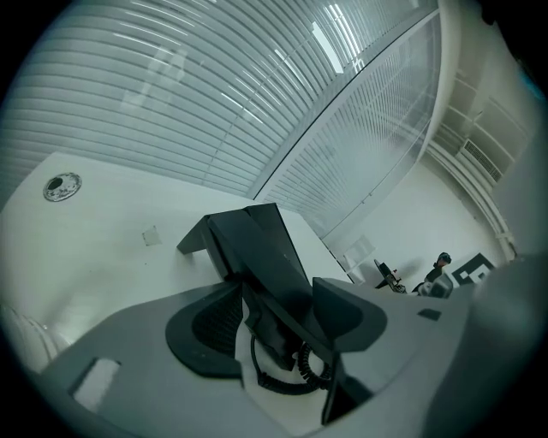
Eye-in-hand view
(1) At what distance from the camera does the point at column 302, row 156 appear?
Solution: 39.9 cm or so.
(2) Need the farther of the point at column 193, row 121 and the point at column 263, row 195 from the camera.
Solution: Looks like the point at column 263, row 195.
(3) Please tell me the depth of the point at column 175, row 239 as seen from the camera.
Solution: Depth: 15.0 cm.
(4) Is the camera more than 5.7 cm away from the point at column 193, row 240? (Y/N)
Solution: Y
